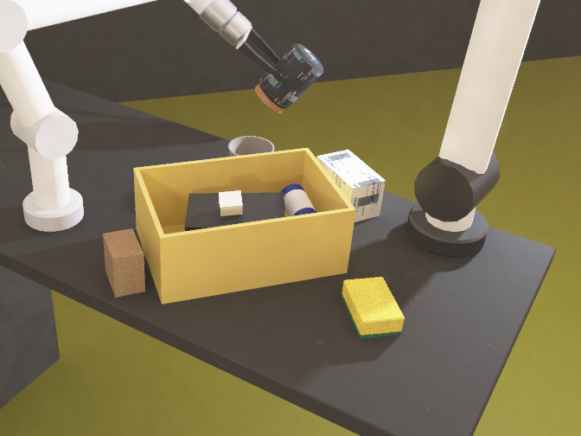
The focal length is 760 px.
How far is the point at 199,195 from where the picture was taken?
1.23m

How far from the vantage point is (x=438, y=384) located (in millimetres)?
1035

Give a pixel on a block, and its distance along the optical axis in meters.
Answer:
(230, 203), 1.181 meters

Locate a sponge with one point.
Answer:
(372, 307)

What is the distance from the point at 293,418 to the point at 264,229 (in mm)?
1207

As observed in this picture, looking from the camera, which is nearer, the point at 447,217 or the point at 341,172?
the point at 447,217

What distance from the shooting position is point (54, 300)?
2.53m

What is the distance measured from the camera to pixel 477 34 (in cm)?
111.2

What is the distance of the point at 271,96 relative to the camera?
1527 millimetres

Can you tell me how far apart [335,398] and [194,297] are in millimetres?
273

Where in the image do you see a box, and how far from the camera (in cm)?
[355, 182], 131.3 cm

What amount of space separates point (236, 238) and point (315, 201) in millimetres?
228

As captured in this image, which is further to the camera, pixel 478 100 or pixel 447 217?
pixel 447 217

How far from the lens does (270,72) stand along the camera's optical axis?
1.49 m

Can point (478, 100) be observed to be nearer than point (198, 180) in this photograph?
Yes

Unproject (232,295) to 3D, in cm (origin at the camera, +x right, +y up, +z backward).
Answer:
(-8.9, -11.7, -115.6)

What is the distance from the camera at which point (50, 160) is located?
1.20m

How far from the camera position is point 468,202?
121.4 cm

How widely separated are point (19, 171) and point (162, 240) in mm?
487

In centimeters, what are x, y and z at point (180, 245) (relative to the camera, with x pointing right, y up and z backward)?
(-15.6, -3.9, -107.9)
